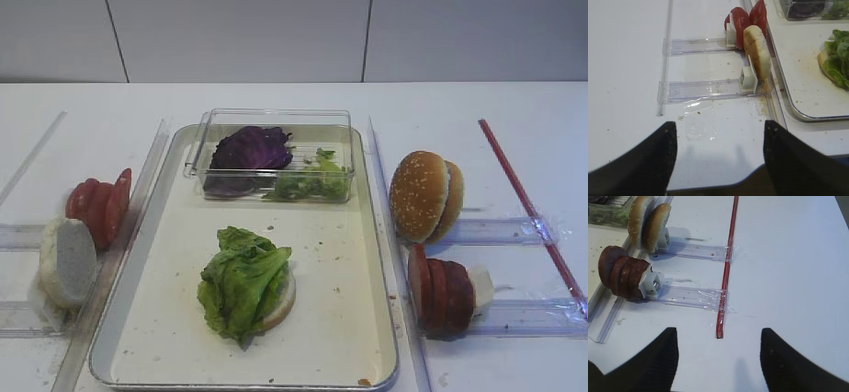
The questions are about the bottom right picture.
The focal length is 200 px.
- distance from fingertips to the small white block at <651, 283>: 209 millimetres
